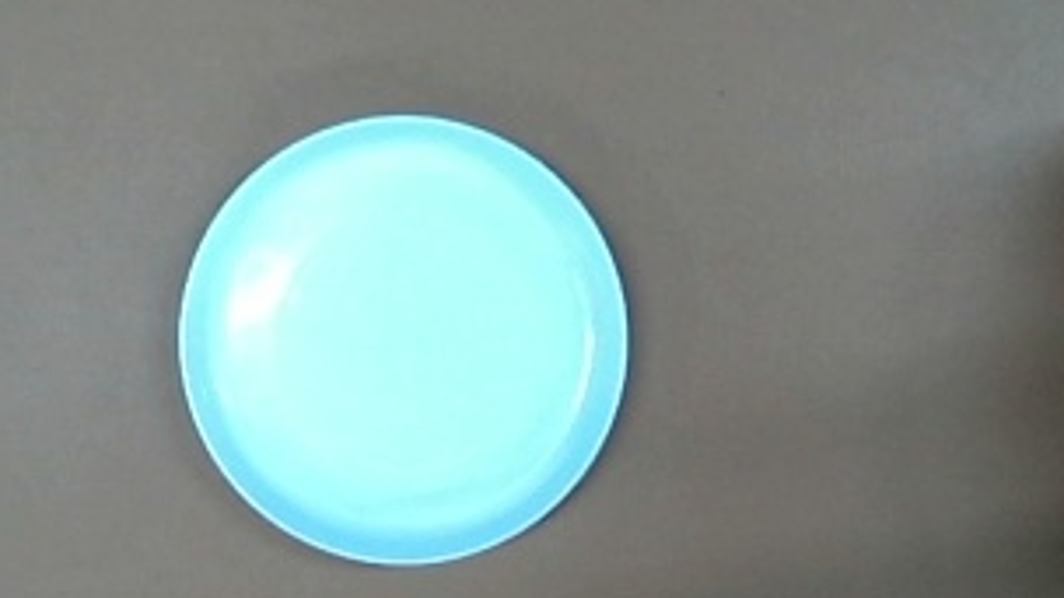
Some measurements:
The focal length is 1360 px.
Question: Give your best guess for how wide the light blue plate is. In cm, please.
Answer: 18.5

